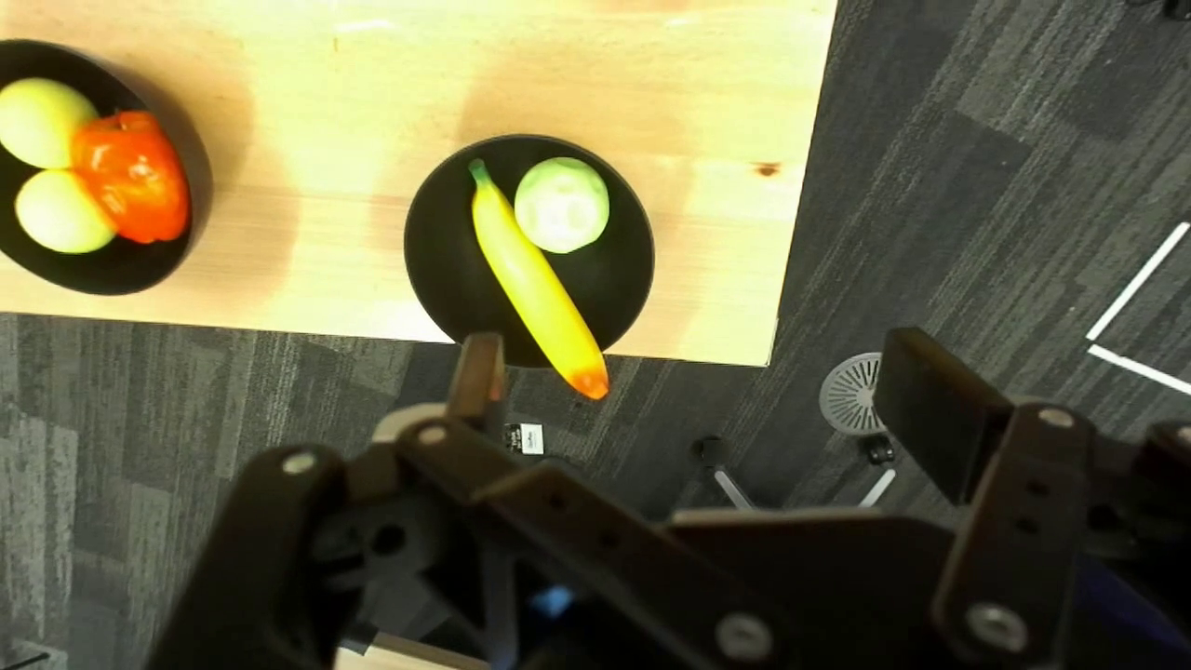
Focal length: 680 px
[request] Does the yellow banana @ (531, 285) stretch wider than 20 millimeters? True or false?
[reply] True
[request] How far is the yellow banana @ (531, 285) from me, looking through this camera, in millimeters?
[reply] Roughly 488 millimeters
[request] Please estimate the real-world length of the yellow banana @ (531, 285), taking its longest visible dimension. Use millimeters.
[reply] Roughly 171 millimeters
